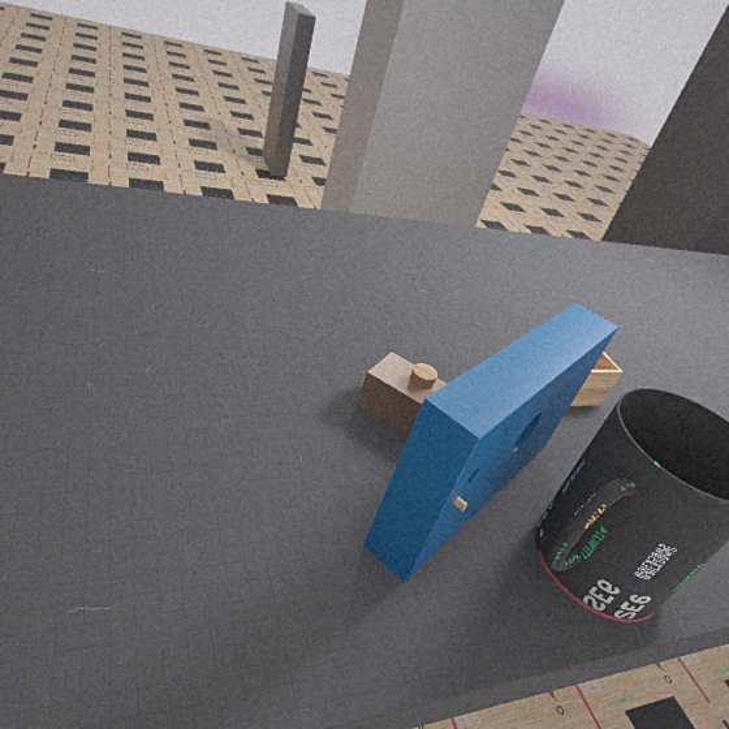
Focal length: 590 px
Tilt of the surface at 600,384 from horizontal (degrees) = 90°
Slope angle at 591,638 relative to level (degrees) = 0°
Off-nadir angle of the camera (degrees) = 55°
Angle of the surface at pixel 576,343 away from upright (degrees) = 90°
